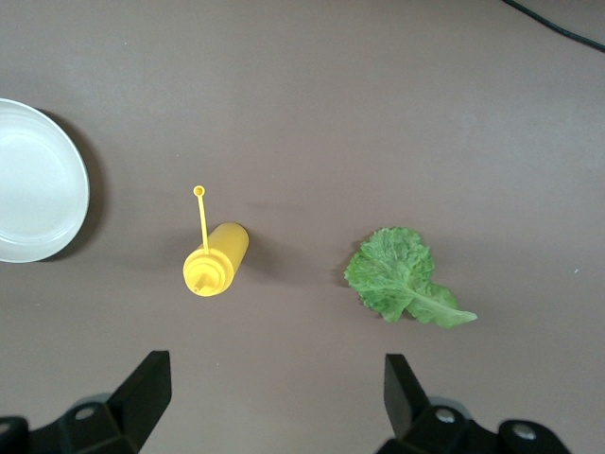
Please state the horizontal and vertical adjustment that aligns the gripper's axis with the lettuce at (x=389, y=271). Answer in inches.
4.8 in right / 1.2 in down.
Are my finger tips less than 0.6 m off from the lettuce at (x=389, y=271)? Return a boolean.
True
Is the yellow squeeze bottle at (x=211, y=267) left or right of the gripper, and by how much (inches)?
2.8 in left.
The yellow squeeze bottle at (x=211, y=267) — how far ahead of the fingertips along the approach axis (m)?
~0.169 m.
